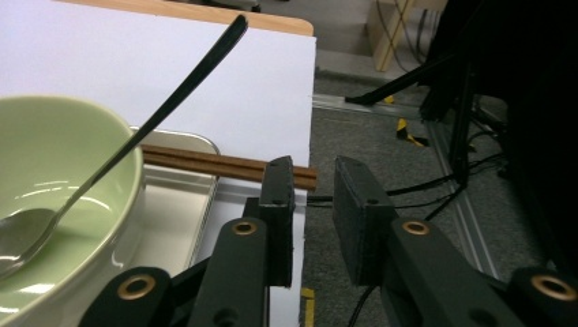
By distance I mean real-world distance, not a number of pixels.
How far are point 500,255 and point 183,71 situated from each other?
1.027m

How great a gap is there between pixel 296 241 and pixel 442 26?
1.137 m

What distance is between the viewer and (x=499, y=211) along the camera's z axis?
99.1 centimetres

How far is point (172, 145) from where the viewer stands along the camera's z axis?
21.1 centimetres

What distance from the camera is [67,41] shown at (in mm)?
304

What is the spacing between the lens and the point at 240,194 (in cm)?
20.2

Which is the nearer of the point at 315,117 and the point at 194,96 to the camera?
the point at 194,96

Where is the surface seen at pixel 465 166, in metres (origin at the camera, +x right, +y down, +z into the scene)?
(0.629, 0.013, 1.043)

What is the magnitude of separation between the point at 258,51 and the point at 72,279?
28.4 centimetres

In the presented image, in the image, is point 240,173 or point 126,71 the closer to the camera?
point 240,173

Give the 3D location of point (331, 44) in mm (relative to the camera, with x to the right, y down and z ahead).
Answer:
(239, -651, 1616)

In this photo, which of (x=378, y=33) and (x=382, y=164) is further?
(x=378, y=33)

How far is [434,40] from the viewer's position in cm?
109.4

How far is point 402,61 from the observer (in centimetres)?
150.8

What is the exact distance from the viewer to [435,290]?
0.166ft

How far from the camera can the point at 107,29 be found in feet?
1.076

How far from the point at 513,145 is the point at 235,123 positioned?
120.4cm

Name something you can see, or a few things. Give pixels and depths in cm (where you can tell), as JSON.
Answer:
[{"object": "small metal tray", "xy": [169, 225], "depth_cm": 17.9}, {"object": "green bowl", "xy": [62, 205]}, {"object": "spoon", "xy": [175, 100], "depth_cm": 12.5}, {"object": "brown chopsticks", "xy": [225, 165], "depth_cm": 18.6}]
